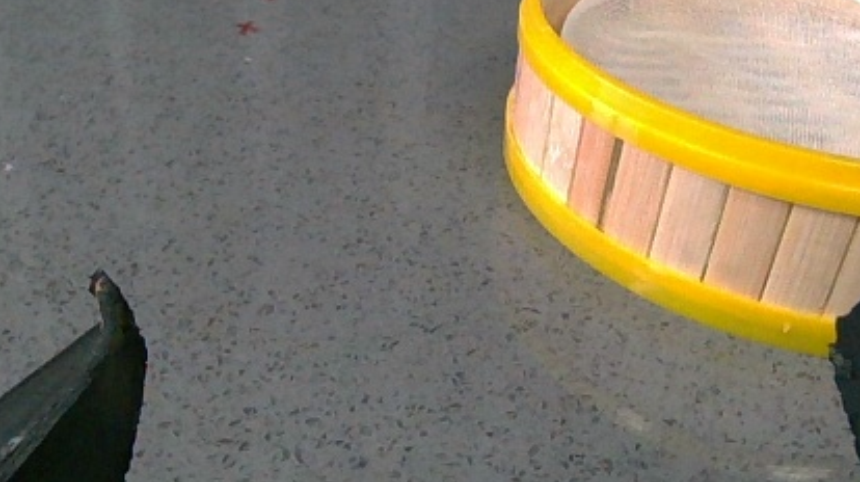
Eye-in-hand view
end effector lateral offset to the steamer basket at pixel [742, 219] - 9.0 centimeters right
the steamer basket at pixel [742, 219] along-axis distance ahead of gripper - 12.5 centimeters
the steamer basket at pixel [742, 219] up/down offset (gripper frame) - 6.6 centimeters down
